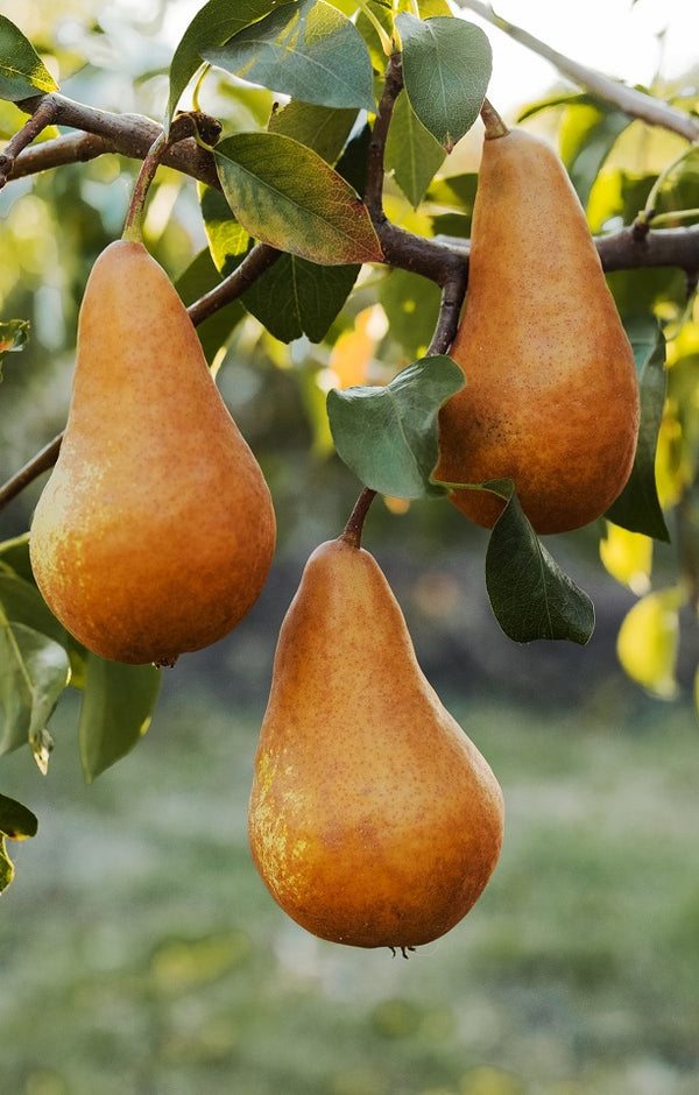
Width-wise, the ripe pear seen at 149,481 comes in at 2.2 inches.
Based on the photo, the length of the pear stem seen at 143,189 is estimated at 1.2 inches.
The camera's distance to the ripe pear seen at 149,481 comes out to 18.1 inches.
